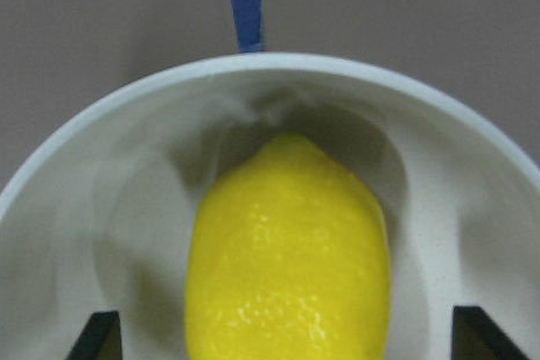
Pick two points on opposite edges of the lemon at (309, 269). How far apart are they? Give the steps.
Physical size ≈ 5.5 cm
Edge pixels: (188, 269), (388, 269)
Size in pixels = 388 − 188 = 200 px
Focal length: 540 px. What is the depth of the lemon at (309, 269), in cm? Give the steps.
Distance = focal length × physical size / size in pixels = 540 × 5.5 / 200 = 14.8 cm
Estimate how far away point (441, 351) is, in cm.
19.6
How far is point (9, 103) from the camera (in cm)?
19.0
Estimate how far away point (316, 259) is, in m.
0.136
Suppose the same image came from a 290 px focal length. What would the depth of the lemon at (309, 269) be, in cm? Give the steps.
Distance = focal length × physical size / size in pixels = 290 × 5.5 / 200 = 8.0 cm
